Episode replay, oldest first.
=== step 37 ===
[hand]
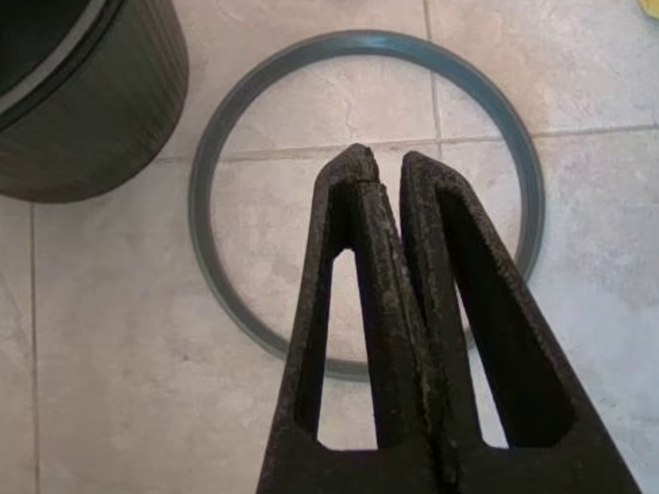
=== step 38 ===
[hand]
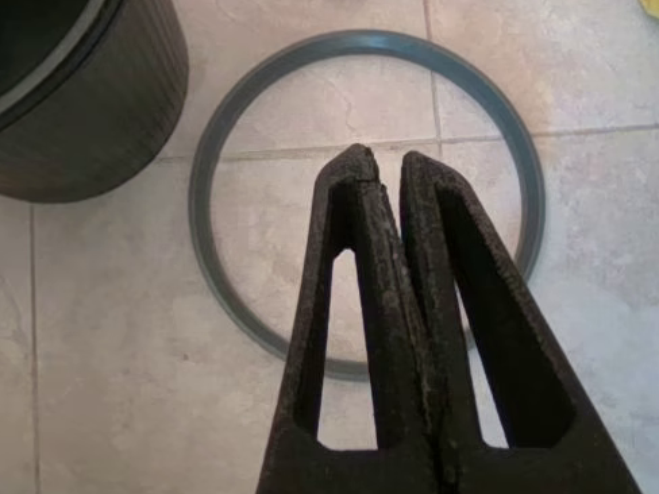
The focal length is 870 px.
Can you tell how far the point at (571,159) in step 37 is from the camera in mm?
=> 633
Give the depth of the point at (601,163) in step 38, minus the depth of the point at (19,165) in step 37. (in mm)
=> 175
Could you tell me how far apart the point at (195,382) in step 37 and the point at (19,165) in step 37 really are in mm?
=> 232
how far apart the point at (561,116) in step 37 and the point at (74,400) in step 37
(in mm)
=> 413
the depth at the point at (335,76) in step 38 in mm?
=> 644
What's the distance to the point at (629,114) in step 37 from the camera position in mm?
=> 635
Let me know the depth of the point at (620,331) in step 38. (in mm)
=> 622
